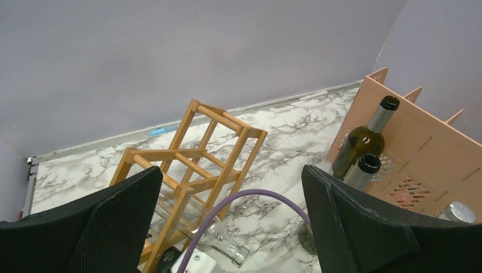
1. distance left right from fingers to the bottle at (364,141)?
right by 24.5 cm
2. distance camera the bottle at (364,141)
47.9 cm
